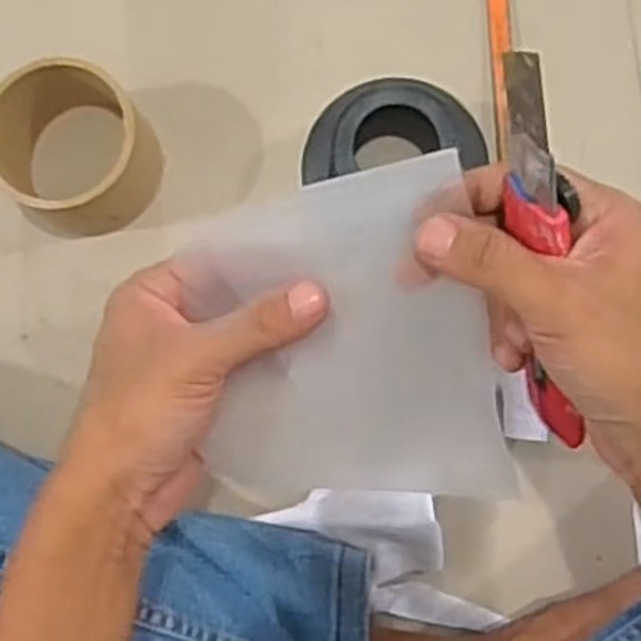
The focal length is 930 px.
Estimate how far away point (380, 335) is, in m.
0.395
